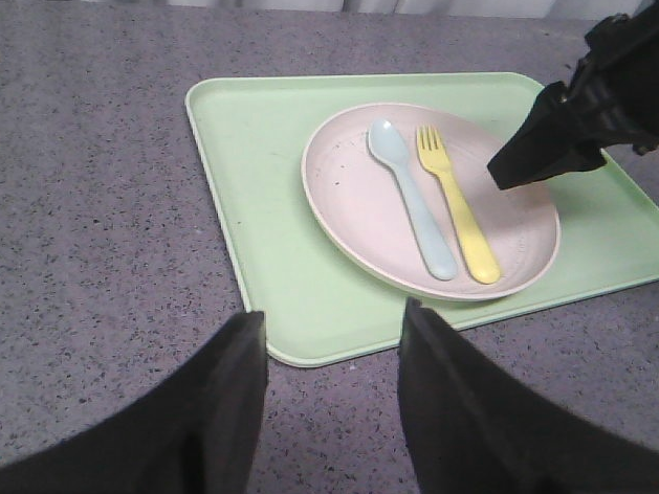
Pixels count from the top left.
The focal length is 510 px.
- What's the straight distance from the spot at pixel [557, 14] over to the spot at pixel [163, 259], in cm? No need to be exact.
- About 67 centimetres, straight-line.
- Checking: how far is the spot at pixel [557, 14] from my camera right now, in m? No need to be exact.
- 0.72 metres or so.
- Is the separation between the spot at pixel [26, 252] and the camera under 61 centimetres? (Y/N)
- Y.
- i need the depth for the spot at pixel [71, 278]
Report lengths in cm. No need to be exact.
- Its depth is about 31 centimetres.
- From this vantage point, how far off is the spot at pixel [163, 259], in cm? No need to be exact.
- Roughly 33 centimetres from the viewpoint.
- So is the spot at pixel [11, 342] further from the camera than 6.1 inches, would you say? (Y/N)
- Y.
